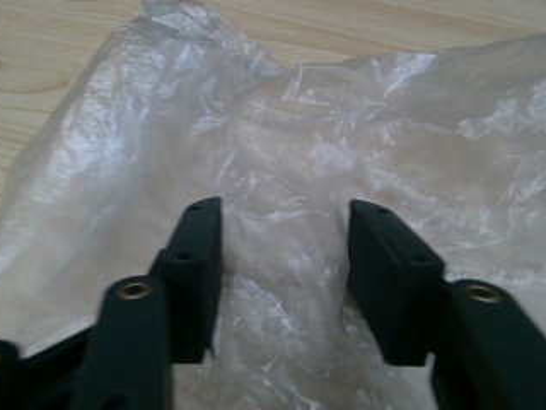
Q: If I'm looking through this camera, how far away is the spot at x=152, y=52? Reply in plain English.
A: The camera is separated from the spot at x=152, y=52 by 0.146 m.
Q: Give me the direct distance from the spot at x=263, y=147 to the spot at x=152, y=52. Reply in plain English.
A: The actual distance between the spot at x=263, y=147 and the spot at x=152, y=52 is close to 0.070 m.
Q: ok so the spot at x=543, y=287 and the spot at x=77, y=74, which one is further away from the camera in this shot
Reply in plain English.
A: Given the spot at x=543, y=287 and the spot at x=77, y=74, the farther one from the lens is the spot at x=77, y=74.
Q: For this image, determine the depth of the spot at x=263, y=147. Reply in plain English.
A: Along the camera's viewing axis, the spot at x=263, y=147 is 0.115 m out.
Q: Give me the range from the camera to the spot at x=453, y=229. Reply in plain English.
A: The depth of the spot at x=453, y=229 is 0.101 m.
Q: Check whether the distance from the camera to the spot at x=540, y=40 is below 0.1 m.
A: No
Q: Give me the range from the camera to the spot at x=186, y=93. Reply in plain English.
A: The z-distance from the camera to the spot at x=186, y=93 is 0.131 m.
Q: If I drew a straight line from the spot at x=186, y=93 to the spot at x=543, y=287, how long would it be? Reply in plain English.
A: The direct distance between the spot at x=186, y=93 and the spot at x=543, y=287 works out to 0.121 m.
